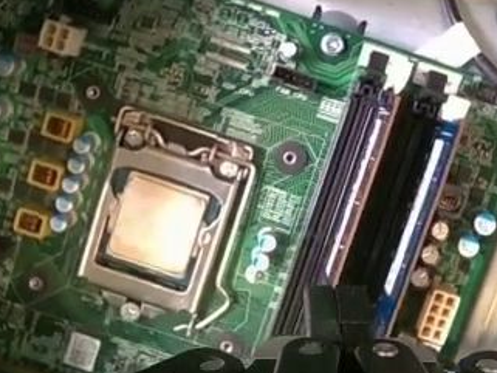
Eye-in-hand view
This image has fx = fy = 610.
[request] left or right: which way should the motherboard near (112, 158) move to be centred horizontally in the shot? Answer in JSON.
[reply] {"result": "right"}
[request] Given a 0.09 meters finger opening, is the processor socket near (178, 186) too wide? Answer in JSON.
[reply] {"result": false}
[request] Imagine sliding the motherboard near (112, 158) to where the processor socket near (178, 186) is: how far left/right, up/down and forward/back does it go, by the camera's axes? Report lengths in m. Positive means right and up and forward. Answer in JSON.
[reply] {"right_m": 0.024, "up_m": -0.010, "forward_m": 0.000}
